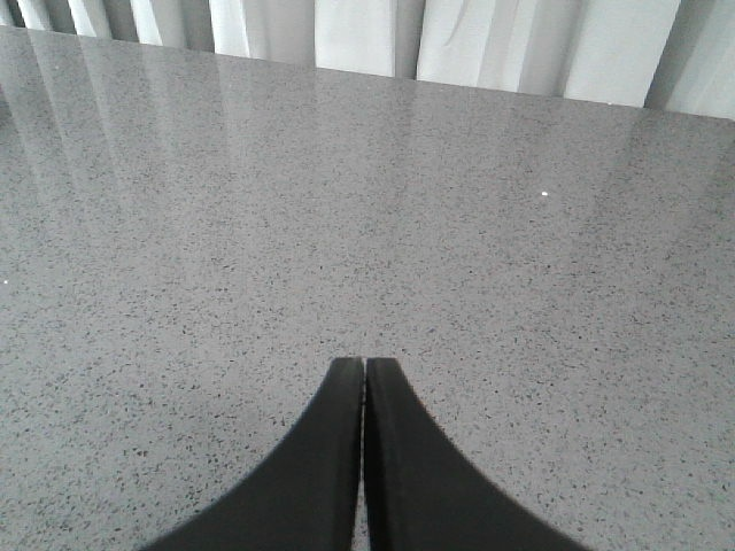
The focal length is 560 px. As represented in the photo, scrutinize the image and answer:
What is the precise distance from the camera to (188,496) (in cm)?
32.2

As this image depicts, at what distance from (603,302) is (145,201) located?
0.399 m

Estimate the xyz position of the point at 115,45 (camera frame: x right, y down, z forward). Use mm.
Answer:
(-323, -282, 743)

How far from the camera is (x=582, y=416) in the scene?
0.371 metres

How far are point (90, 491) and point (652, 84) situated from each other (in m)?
0.705

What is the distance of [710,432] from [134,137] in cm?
56.2

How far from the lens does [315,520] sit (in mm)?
61

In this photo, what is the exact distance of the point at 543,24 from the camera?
0.647 metres

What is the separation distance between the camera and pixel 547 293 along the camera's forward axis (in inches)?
17.79

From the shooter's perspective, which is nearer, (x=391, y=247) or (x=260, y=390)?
(x=260, y=390)

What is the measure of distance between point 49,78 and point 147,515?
1.844ft

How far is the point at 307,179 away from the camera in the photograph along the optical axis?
54.7 centimetres

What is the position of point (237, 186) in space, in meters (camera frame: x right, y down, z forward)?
(-0.119, -0.071, 0.534)

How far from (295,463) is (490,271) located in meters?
0.408

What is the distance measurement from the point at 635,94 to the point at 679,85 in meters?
0.052

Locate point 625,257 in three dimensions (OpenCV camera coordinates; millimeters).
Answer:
(224, -4, 487)

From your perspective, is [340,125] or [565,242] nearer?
[565,242]

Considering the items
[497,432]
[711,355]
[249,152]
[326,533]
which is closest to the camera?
[326,533]

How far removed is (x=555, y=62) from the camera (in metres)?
0.688

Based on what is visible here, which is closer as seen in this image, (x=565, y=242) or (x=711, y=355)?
(x=711, y=355)

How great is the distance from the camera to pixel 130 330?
0.405 metres

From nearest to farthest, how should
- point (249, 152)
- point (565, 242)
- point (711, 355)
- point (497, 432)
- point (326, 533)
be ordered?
1. point (326, 533)
2. point (497, 432)
3. point (711, 355)
4. point (565, 242)
5. point (249, 152)

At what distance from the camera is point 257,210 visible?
510 mm
